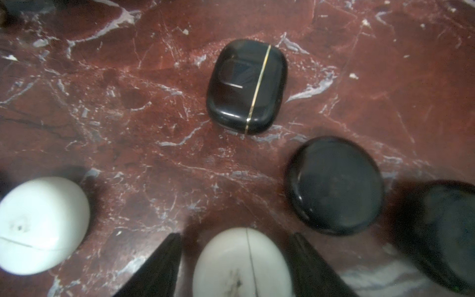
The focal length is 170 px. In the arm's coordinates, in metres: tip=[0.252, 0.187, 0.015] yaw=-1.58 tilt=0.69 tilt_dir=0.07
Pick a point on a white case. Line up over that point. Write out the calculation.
White case: at (243, 265)
Where the gripper would land: (234, 241)
Offset right in the image ≈ 0.005 m
Offset up in the image ≈ -0.005 m
Image right, in the arm's axes = (cos(yaw), sin(yaw)) = (cos(-1.58), sin(-1.58)) = (-0.009, -1.000)
Image up, in the arm's axes = (-sin(yaw), cos(yaw)) = (1.000, -0.009)
Move = offset right * image right + offset up * image up = 0.005 * (-0.009, -1.000) + (-0.005) * (1.000, -0.009) = (-0.005, -0.005) m
New position = tip + move = (0.252, 0.187) + (-0.005, -0.005) = (0.247, 0.182) m
Distance to move = sqrt((-0.005)^2 + (-0.005)^2) = 0.007 m
Already lined up (within 0.02 m)? 0.007 < 0.02, so yes
